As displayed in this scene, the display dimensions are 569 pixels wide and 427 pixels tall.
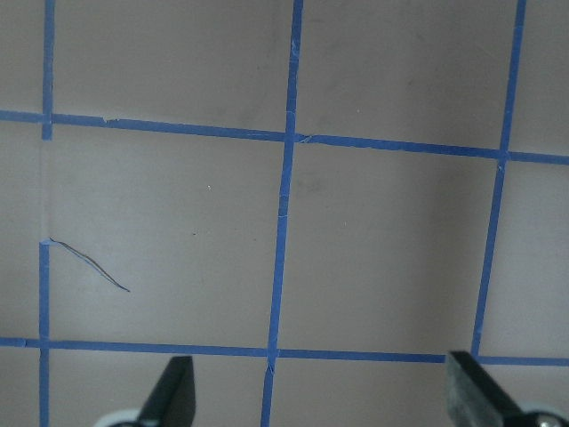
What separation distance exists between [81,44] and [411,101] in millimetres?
341

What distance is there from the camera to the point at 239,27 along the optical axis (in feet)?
1.370

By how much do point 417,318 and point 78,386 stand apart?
1.264 ft

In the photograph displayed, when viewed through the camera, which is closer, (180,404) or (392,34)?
(180,404)

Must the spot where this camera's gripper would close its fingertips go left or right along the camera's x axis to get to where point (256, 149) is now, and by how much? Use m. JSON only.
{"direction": "left", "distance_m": 0.043}

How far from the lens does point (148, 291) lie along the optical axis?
44.5 centimetres

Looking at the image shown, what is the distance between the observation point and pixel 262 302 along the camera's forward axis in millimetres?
457

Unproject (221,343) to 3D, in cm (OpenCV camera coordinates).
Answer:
(-7.2, 14.5, 45.9)

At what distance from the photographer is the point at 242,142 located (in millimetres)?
433

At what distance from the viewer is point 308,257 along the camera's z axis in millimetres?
454

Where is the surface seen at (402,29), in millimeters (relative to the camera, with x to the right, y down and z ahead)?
(121, -191, 430)

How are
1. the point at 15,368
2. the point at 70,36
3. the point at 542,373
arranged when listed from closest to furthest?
1. the point at 70,36
2. the point at 15,368
3. the point at 542,373

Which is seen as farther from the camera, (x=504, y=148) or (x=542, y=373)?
(x=542, y=373)

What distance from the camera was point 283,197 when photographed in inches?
17.46

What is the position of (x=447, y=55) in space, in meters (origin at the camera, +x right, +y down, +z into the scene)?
(0.171, -0.167, 0.437)

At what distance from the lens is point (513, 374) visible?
49.3cm

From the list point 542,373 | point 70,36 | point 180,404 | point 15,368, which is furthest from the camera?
point 542,373

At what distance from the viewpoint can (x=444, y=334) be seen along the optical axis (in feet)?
1.572

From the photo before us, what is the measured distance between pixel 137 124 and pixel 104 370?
269 millimetres

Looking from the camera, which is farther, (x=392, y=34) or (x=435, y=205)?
(x=435, y=205)

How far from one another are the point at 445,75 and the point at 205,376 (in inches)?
16.57

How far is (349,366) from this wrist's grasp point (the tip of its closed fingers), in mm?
342

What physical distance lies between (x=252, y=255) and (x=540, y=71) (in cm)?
37.3

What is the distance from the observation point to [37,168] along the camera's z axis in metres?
0.420

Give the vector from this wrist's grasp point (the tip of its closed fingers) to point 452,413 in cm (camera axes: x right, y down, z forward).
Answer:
(4.4, 1.0, -2.0)

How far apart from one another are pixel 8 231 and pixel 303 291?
0.315m

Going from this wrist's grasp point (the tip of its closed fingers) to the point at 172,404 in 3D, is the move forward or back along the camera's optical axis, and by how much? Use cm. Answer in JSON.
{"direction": "back", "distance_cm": 4.3}
